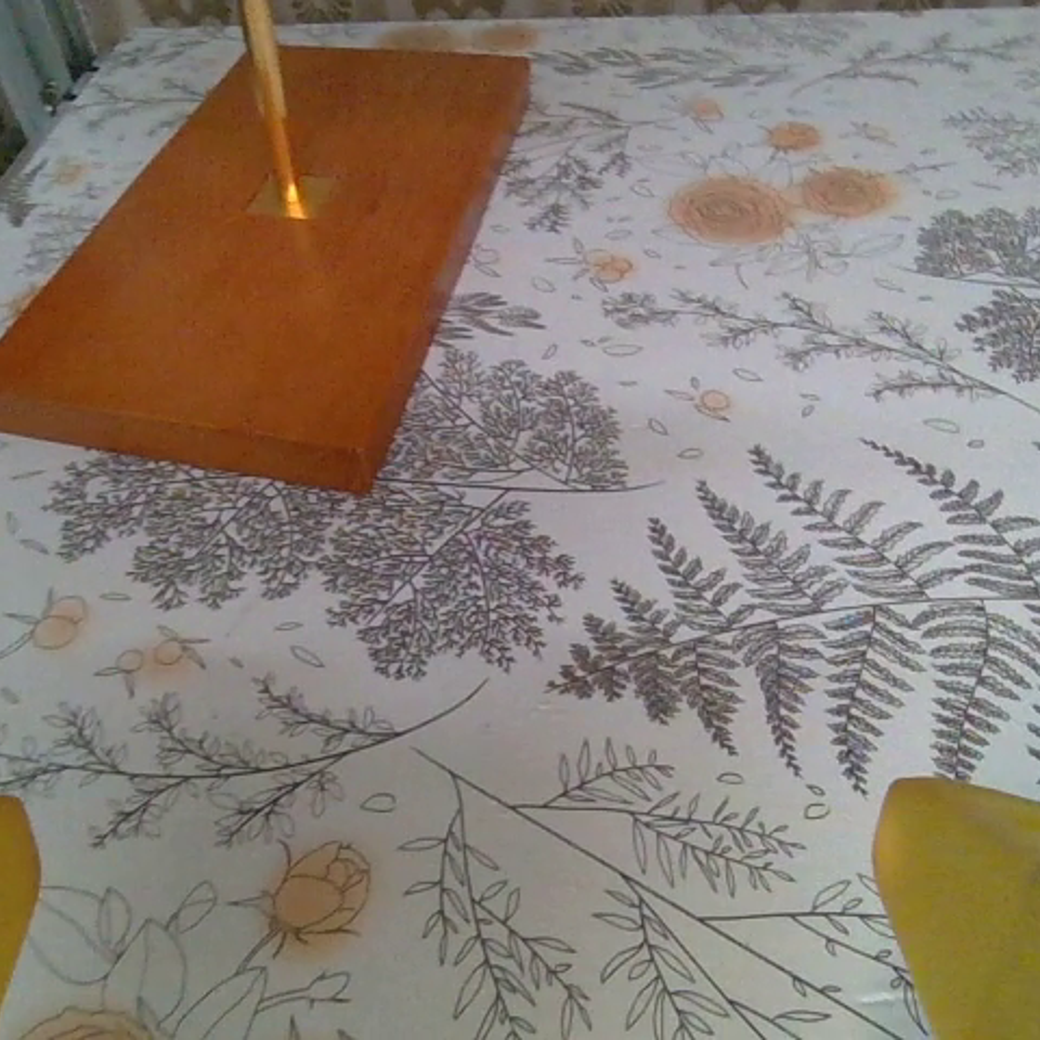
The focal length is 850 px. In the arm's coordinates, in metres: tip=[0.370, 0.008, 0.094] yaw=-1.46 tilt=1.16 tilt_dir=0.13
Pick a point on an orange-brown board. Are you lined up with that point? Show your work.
Orange-brown board: pixel (243, 282)
Going straight down, the gripper lands at: (477, 985)
Error right in the image ~ -0.063 m
Error up in the image ~ 0.188 m
Image right, in the arm's axes = (cos(yaw), sin(yaw)) = (cos(-1.46), sin(-1.46)) = (0.111, -0.994)
Image up, in the arm's axes = (-sin(yaw), cos(yaw)) = (0.994, 0.111)
Move = error right * image right + error up * image up = -0.063 * (0.111, -0.994) + 0.188 * (0.994, 0.111) = (0.180, 0.083) m
Goal = tip + move = (0.370, 0.008) + (0.180, 0.083) = (0.550, 0.091) m
Length of the move = sqrt(0.180**2 + 0.083**2) = 0.198 m
Lined up (within 0.02 m)? 0.198 >= 0.02, so no
